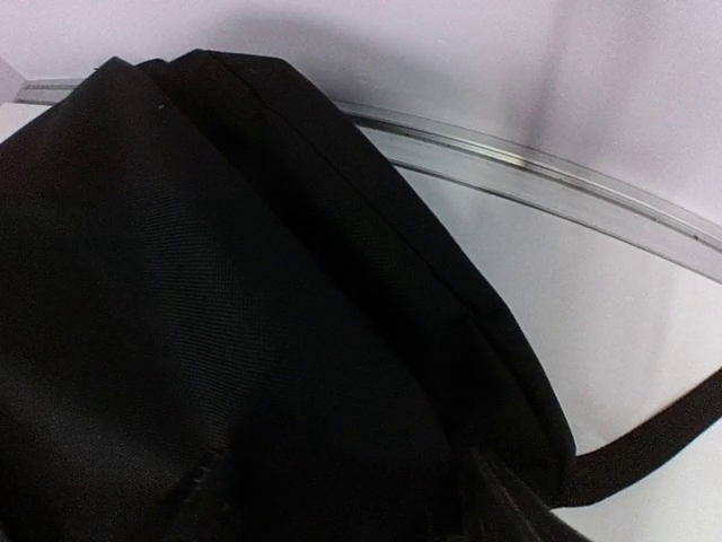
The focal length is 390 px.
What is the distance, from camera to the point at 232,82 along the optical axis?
156 mm

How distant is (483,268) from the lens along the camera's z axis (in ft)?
0.63

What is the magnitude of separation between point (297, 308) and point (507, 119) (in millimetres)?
183

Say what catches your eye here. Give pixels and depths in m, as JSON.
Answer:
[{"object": "black strap", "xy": [653, 434], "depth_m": 0.144}, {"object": "white table", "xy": [542, 270], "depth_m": 0.186}, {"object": "student bag", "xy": [203, 316], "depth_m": 0.106}, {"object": "metal rail", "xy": [542, 173], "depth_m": 0.209}]

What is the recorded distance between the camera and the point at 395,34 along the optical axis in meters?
0.19

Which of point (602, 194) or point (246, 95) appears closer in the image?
point (246, 95)

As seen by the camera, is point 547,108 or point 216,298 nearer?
point 216,298

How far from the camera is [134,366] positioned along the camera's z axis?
106 millimetres

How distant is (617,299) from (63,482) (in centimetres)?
25.6

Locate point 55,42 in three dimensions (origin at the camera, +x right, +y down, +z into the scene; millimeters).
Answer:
(-358, -277, 316)

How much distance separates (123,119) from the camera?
0.444ft

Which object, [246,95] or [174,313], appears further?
[246,95]

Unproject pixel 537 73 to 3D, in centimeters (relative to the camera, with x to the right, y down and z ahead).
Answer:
(9.6, -10.3, 16.9)

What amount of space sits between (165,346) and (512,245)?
0.555ft

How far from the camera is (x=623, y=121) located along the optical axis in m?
0.16

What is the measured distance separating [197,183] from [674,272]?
0.781 feet

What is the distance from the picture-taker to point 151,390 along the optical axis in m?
0.10

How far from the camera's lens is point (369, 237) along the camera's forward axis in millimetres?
151
